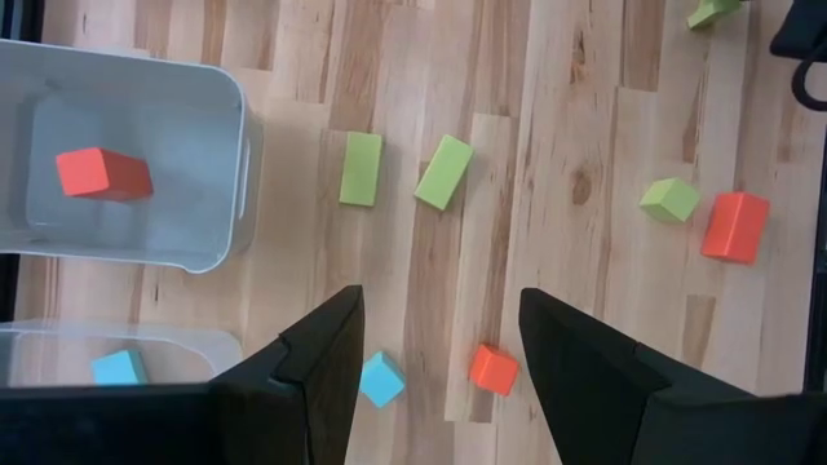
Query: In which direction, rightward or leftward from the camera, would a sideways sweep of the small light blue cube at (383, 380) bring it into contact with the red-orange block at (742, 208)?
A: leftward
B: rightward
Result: B
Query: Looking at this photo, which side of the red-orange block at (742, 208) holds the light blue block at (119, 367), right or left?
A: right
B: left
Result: B
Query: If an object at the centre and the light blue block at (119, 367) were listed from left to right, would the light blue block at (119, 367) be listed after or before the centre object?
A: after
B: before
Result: B
